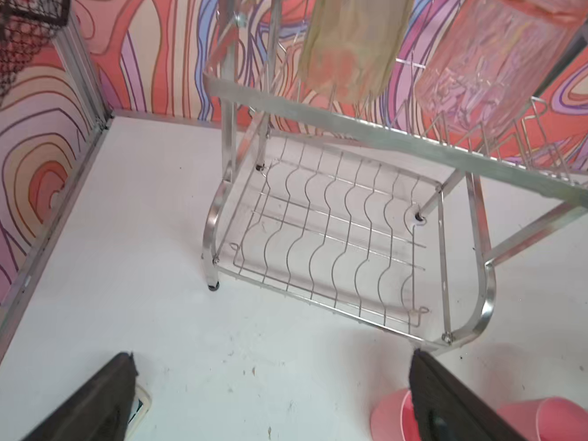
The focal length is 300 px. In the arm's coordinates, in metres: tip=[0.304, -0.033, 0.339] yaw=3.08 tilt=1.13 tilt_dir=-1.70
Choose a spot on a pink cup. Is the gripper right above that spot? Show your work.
Pink cup: at (551, 421)
Spot straight below the gripper: (229, 428)
Offset right in the picture ≈ 0.356 m
Offset up in the picture ≈ 0.000 m
Picture right, in the arm's axes = (cos(yaw), sin(yaw)) = (cos(3.08), sin(3.08)) = (-0.998, 0.062)
Picture up, in the arm's axes = (-sin(yaw), cos(yaw)) = (-0.062, -0.998)
Move = offset right * picture right + offset up * picture up = 0.356 * (-0.998, 0.062) + 0.000 * (-0.062, -0.998) = (-0.355, 0.022) m
Goal = tip + move = (0.304, -0.033) + (-0.355, 0.022) = (-0.051, -0.011) m
Length of the move = sqrt((-0.355)^2 + 0.022^2) = 0.356 m
Lined up (within 0.02 m)? 0.356 >= 0.02, so no
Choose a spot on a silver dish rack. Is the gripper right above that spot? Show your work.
Silver dish rack: at (327, 223)
Spot straight below the gripper: (229, 428)
Offset right in the picture ≈ 0.149 m
Offset up in the picture ≈ 0.271 m
Picture right, in the arm's axes = (cos(yaw), sin(yaw)) = (cos(3.08), sin(3.08)) = (-0.998, 0.062)
Picture up, in the arm's axes = (-sin(yaw), cos(yaw)) = (-0.062, -0.998)
Move = offset right * picture right + offset up * picture up = 0.149 * (-0.998, 0.062) + 0.271 * (-0.062, -0.998) = (-0.166, -0.261) m
Goal = tip + move = (0.304, -0.033) + (-0.166, -0.261) = (0.138, -0.294) m
Length of the move = sqrt((-0.166)^2 + (-0.261)^2) = 0.309 m
Lined up (within 0.02 m)? 0.309 >= 0.02, so no
